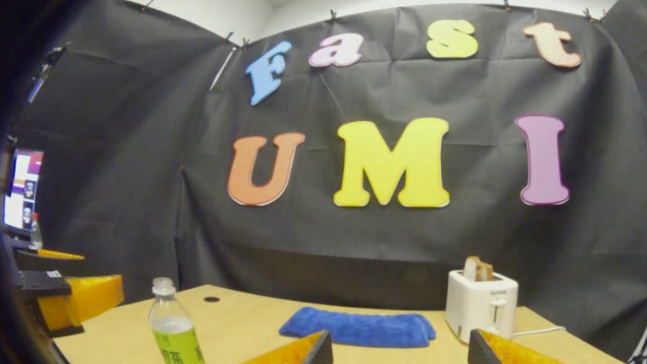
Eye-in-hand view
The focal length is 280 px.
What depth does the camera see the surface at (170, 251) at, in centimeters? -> about 109 centimeters
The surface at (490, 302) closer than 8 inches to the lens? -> no
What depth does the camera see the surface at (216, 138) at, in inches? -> about 48 inches
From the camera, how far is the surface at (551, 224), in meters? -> about 0.60 meters
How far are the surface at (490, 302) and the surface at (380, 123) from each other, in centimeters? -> about 70 centimeters
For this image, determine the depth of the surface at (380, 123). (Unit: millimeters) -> about 915 millimeters
